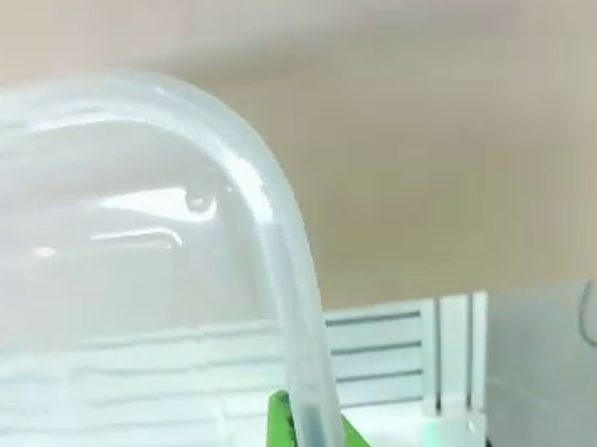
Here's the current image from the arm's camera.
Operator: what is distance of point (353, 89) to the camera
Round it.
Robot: 0.32 m
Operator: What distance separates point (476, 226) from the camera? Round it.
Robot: 0.34 m
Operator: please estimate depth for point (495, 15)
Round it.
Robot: 0.31 m
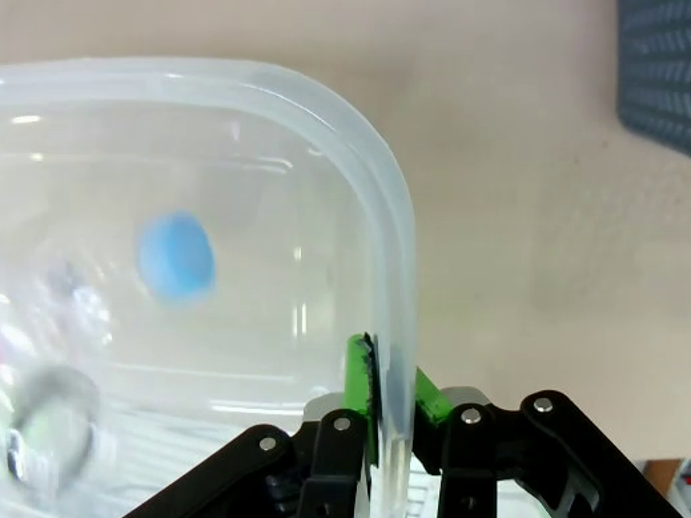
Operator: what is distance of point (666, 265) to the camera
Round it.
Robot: 0.33 m
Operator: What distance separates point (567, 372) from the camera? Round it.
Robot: 0.37 m
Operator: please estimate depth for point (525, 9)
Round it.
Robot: 0.28 m
